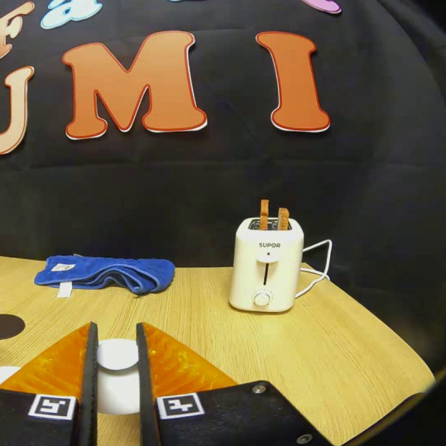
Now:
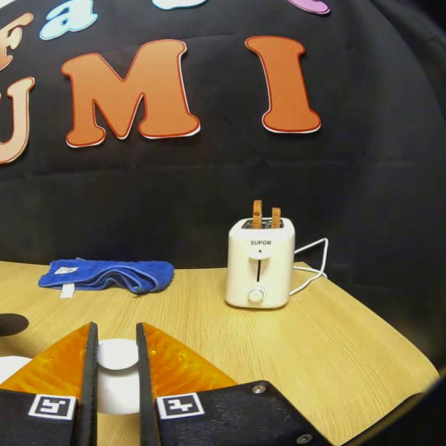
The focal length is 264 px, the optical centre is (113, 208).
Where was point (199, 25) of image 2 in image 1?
[208, 18]
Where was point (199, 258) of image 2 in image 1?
[201, 257]
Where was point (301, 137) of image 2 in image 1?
[309, 136]
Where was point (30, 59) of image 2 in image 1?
[30, 48]
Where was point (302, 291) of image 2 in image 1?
[306, 294]
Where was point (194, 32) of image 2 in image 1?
[202, 25]
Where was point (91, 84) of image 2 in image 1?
[93, 75]
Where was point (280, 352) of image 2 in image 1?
[286, 357]
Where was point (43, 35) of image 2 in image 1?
[44, 24]
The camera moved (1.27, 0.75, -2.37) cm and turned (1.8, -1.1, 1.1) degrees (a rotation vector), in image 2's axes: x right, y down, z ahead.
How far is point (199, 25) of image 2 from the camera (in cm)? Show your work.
Same point in image 1: (208, 18)
Lens distortion: too large to triangulate
Depth by eye: about 47.6 cm
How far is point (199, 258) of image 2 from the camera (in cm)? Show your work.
Same point in image 1: (201, 257)
Lens distortion: too large to triangulate
Depth by eye: about 62.1 cm
